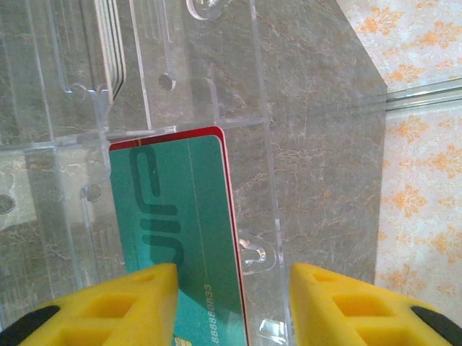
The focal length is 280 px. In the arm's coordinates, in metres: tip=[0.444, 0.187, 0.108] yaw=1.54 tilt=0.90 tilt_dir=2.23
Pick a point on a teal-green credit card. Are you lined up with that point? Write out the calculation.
Teal-green credit card: pixel (170, 178)
Where the gripper would land if lowered straight down: (122, 241)
Error right in the picture ≈ -0.017 m (measured in the arm's xy plane; from this camera angle, the point appears right of the landing spot)
Error up in the picture ≈ 0.032 m
Picture right, in the arm's axes = (cos(yaw), sin(yaw)) = (cos(1.54), sin(1.54)) = (0.031, 1.000)
Picture up, in the arm's axes = (-sin(yaw), cos(yaw)) = (-1.000, 0.031)
Move = error right × picture right + error up × picture up = -0.017 × (0.031, 1.000) + 0.032 × (-1.000, 0.031) = (-0.033, -0.016) m
Goal = tip + move = (0.444, 0.187) + (-0.033, -0.016) = (0.411, 0.171) m
Length of the move = √((-0.033)² + (-0.016)²) = 0.037 m
Lined up (within 0.02 m)? 0.037 ≥ 0.02, so no
